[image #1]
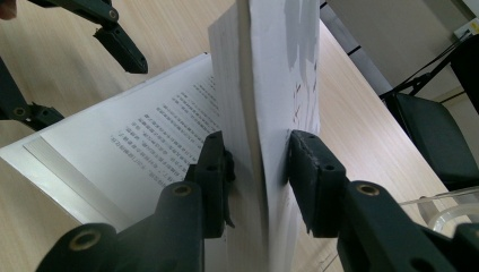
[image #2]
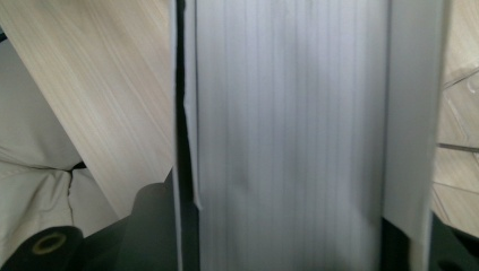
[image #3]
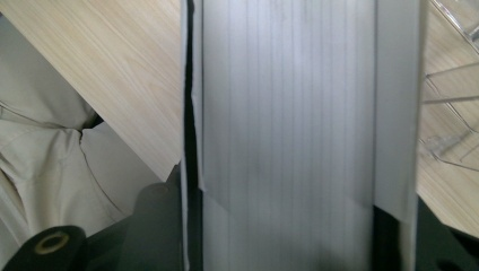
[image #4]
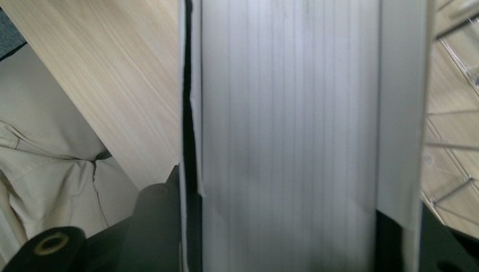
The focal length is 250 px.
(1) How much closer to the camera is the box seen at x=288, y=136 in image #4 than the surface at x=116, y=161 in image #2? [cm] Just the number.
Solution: 18.4
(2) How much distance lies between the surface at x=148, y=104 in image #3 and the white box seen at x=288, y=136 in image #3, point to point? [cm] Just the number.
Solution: 24.9
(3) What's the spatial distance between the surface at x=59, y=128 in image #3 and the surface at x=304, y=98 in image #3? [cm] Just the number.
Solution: 46.4
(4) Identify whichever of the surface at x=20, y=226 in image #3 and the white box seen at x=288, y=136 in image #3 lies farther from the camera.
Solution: surface at x=20, y=226 in image #3
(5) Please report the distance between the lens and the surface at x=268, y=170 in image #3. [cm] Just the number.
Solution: 7.0
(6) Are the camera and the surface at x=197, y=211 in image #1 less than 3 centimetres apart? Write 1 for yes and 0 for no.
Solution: 0
